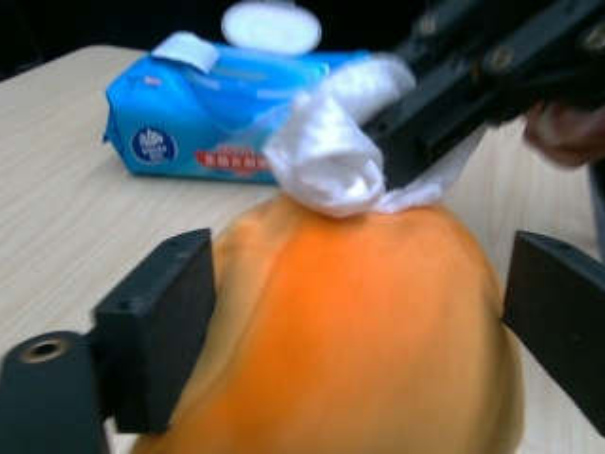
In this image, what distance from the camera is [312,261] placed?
0.10 meters

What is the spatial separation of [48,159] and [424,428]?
14.89 inches

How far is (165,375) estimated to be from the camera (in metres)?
0.07

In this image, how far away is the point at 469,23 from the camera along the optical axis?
12.7 cm

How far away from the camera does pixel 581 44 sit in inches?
3.98

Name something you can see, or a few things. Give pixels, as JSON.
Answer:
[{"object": "orange fruit", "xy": [369, 322]}]

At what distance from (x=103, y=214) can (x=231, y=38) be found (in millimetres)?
184

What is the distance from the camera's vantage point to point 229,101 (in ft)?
0.94

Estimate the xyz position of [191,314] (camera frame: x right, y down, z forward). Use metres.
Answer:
(-0.021, 0.017, 0.078)

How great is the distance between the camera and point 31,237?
11.15 inches

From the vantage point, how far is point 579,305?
0.229 feet

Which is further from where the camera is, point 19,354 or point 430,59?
point 430,59

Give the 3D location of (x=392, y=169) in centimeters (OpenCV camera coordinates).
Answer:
(2.4, -1.5, 10.9)

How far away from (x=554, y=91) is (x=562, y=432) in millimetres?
154

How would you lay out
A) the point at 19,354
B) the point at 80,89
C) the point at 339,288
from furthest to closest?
the point at 80,89 > the point at 339,288 > the point at 19,354

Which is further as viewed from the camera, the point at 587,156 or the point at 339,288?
the point at 587,156

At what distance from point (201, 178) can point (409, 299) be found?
0.841ft

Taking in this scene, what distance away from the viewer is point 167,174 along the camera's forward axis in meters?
0.32
